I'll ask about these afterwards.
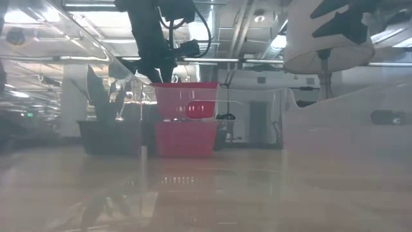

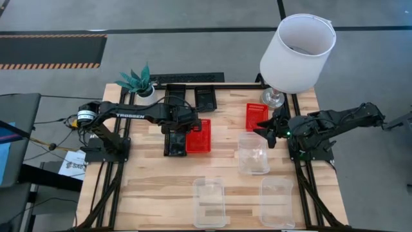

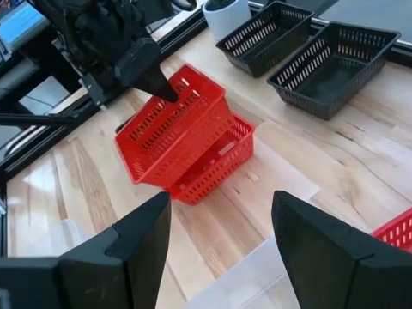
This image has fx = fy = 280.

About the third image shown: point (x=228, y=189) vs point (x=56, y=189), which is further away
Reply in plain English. Ranking point (x=228, y=189) and point (x=56, y=189) by depth, the farther comes out as point (x=56, y=189).
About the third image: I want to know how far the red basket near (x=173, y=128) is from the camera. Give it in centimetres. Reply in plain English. The estimated depth of the red basket near (x=173, y=128) from the camera is 43.1cm.
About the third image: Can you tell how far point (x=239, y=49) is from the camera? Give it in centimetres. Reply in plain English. Point (x=239, y=49) sits 58.9cm from the camera.
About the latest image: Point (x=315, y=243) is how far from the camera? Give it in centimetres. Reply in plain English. Point (x=315, y=243) lies at roughly 7.2cm from the camera.
